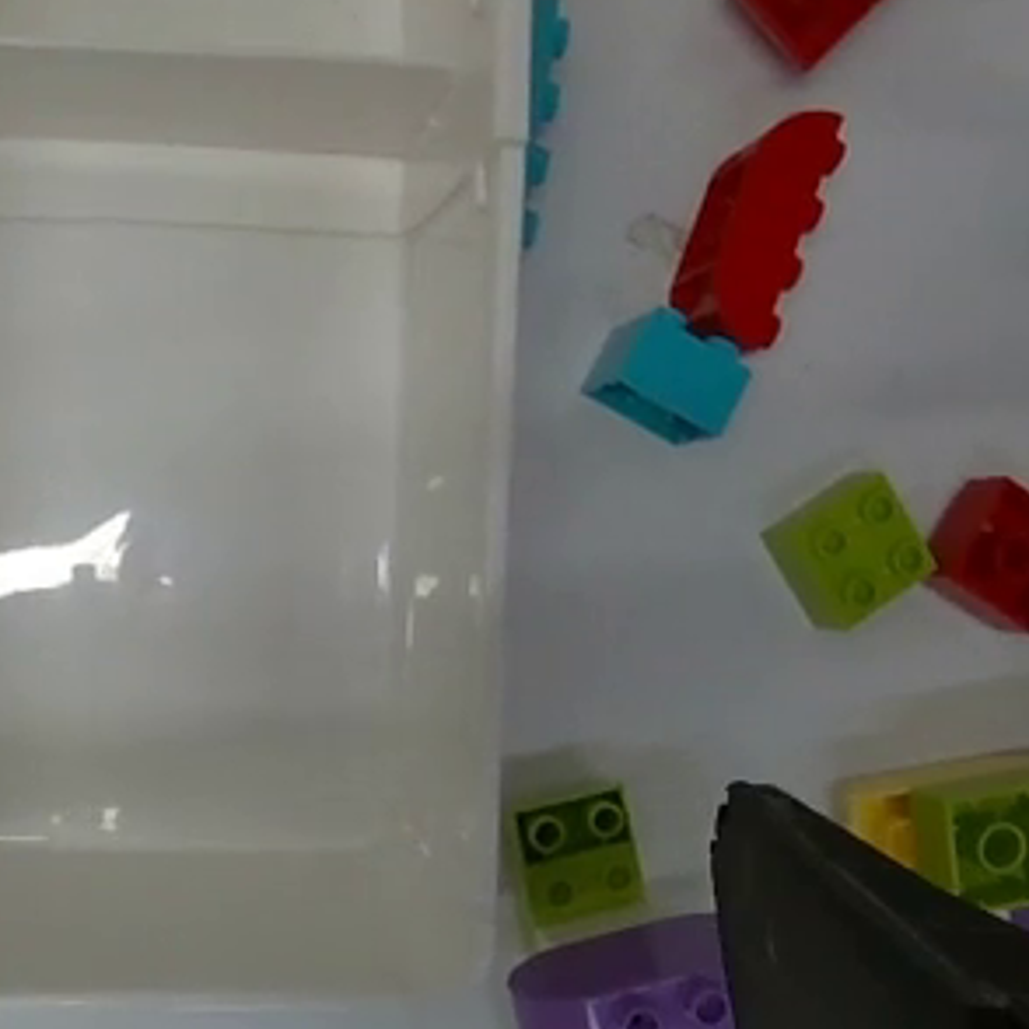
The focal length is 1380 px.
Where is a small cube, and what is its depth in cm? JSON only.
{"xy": [677, 383], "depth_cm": 34.4}
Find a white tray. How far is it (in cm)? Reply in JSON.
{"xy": [155, 138], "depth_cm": 34.6}
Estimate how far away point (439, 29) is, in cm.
34.6
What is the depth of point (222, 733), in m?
0.365
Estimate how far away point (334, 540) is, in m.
0.366
